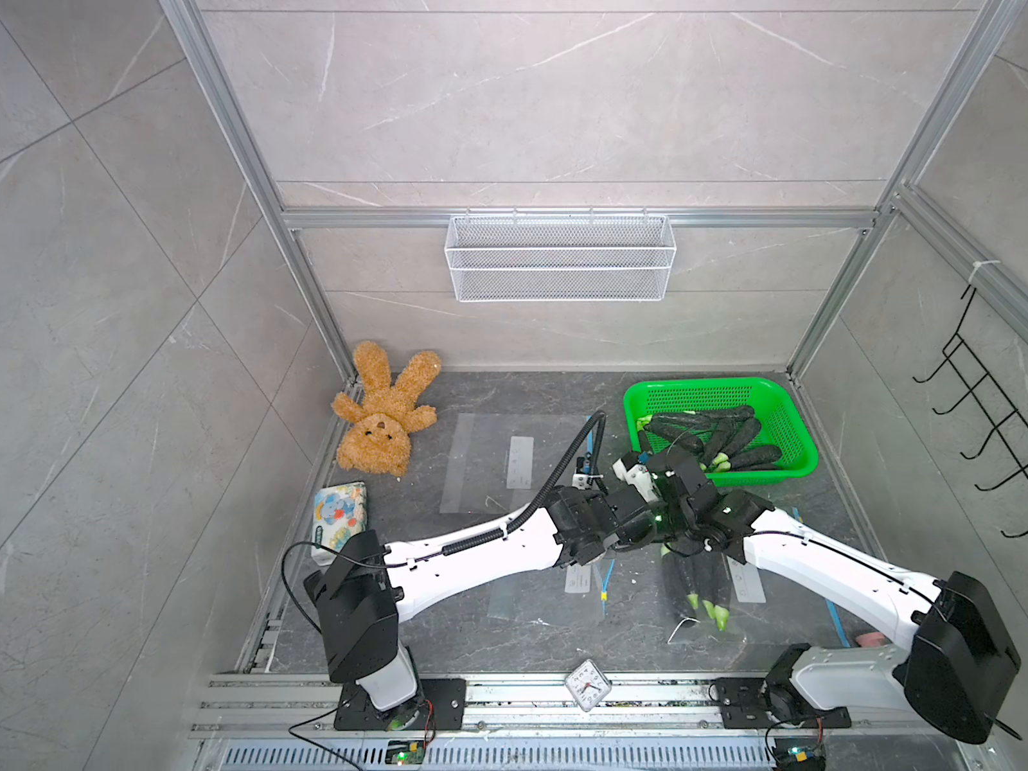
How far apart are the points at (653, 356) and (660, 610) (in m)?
0.65
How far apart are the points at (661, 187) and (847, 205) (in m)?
0.38
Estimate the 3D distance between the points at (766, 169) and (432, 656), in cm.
106.7
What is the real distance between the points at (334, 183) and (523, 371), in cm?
58.0
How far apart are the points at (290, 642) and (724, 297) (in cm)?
112.8
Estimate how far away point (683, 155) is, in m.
0.86
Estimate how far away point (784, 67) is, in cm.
75.1
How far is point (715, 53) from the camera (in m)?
0.74
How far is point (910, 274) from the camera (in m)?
0.89
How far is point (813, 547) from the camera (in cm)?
51.6
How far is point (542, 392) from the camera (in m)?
1.19
